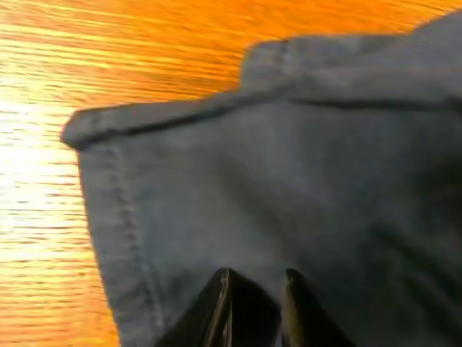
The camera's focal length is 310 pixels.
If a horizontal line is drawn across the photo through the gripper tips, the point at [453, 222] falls above it.
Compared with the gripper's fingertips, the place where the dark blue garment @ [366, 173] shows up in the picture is higher.
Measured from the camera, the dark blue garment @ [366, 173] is 0.12 m away.
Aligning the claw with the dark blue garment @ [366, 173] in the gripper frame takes 0.04 m to the right and 0.02 m up.
